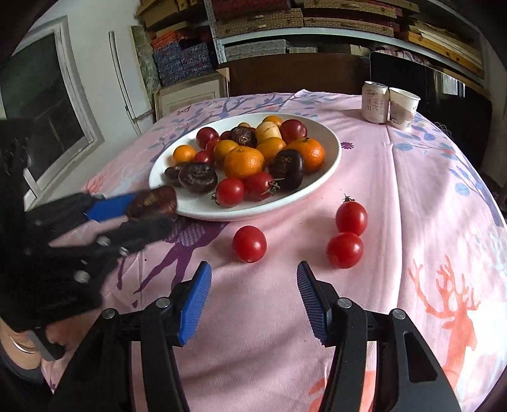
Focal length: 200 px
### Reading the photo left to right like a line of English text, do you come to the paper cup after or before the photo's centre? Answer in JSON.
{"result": "after"}

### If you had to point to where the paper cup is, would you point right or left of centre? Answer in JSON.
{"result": "right"}

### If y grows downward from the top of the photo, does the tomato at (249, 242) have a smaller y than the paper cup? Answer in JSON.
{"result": "no"}

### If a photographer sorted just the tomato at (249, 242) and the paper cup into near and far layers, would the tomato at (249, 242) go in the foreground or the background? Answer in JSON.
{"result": "the foreground"}

